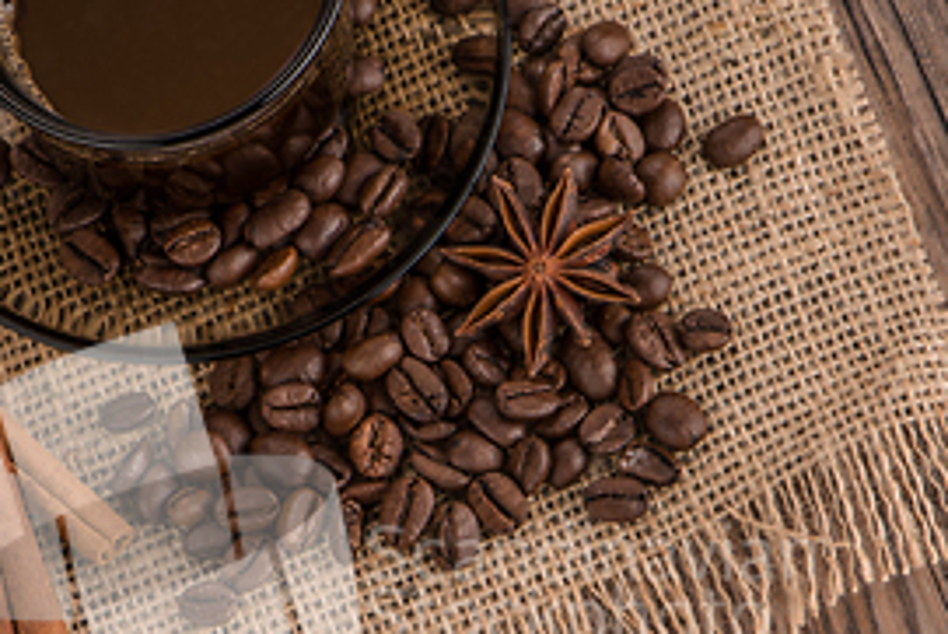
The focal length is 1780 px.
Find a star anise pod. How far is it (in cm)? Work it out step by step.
Pixel: (543, 267)
Edges: (529, 373), (575, 183)
Apparent size = sqrt((575 - 529)^2 + (373 - 183)^2) = 195 px
True size ≈ 4.2 cm
Depth = focal length * true size / apparent size = 1780 * 4.2 / 195 = 38.3 cm
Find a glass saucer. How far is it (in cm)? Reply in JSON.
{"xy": [12, 218], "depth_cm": 37.8}
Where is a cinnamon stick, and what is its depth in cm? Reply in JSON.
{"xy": [26, 450], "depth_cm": 39.6}
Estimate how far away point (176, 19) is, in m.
0.351
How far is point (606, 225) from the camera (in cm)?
38.8
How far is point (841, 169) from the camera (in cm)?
40.3
